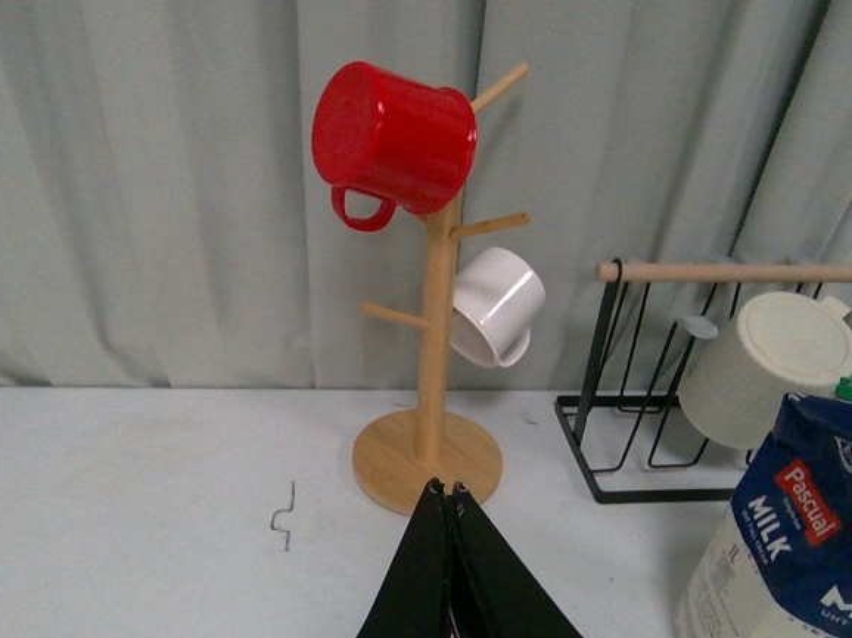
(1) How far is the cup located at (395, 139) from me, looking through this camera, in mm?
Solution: 301 millimeters
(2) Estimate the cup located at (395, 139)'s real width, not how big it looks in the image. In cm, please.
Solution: 9.0 centimeters
